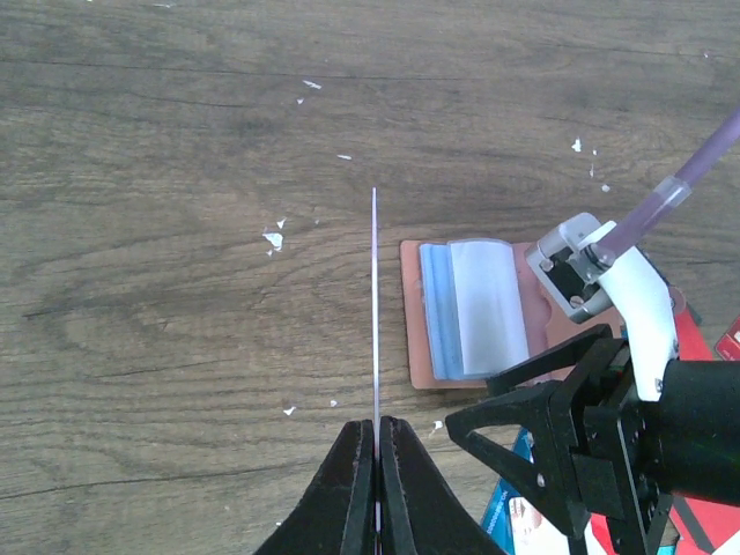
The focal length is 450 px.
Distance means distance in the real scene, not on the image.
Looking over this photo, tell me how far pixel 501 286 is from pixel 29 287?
11.79 inches

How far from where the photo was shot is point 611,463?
0.17m

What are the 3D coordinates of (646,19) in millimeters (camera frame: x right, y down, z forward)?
(292, -281, 480)

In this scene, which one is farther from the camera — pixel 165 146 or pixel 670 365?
pixel 165 146

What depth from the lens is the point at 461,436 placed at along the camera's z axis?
0.804ft

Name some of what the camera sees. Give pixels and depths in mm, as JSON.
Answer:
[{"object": "table", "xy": [172, 290], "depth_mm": 286}, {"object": "holder", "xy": [461, 311], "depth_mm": 305}]

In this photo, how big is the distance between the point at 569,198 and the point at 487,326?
0.15m

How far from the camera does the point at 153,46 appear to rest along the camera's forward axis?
345 mm

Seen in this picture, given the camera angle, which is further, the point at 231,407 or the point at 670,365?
the point at 231,407

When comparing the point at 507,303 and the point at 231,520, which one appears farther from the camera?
the point at 507,303

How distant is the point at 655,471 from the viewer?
18.0 cm

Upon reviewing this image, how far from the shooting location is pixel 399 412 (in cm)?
28.8

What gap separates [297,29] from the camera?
0.38 m

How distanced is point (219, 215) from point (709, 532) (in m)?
0.39

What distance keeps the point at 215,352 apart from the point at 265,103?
194mm

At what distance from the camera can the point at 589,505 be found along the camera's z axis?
0.594 ft

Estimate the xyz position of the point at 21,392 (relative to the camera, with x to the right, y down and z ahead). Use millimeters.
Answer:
(-197, 62, 250)

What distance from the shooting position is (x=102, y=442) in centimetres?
25.0
